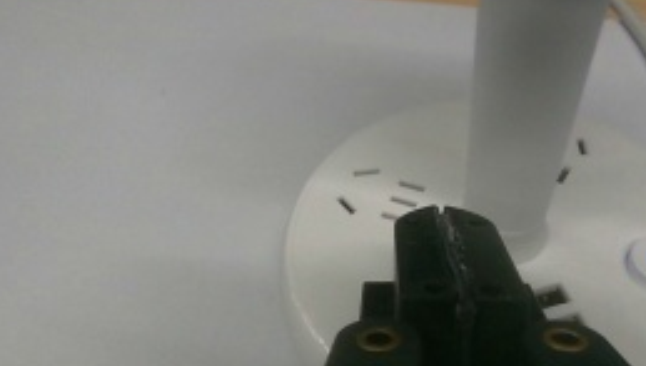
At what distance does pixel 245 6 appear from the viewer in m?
0.30

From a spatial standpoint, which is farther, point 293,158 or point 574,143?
point 293,158

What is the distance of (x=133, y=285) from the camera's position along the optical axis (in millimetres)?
180

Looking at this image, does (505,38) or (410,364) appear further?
(505,38)

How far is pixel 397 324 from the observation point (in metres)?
0.07

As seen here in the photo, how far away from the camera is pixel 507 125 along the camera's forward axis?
107 mm

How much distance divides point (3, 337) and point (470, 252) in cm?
15.1

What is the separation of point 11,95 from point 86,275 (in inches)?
4.78

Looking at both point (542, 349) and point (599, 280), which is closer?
point (542, 349)

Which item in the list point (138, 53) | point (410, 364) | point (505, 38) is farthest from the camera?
point (138, 53)

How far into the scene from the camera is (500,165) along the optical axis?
11.5cm

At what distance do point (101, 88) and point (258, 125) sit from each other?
8.2cm

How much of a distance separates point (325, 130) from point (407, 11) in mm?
100

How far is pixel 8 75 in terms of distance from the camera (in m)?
0.28

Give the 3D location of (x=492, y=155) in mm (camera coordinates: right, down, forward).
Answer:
(37, -6, 115)

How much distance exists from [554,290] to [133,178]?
0.16 m

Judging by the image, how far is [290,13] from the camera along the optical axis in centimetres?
29.2

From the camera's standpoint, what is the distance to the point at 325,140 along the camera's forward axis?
0.716ft

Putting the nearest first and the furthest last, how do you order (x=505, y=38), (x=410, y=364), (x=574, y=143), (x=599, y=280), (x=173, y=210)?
(x=410, y=364)
(x=505, y=38)
(x=599, y=280)
(x=574, y=143)
(x=173, y=210)

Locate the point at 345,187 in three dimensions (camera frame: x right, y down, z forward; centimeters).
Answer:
(0.7, 0.2, 15.8)

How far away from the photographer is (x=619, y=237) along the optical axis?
0.13 meters

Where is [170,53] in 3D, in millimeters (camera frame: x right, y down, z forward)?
(-72, -61, 275)

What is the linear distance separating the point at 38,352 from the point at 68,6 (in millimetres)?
217
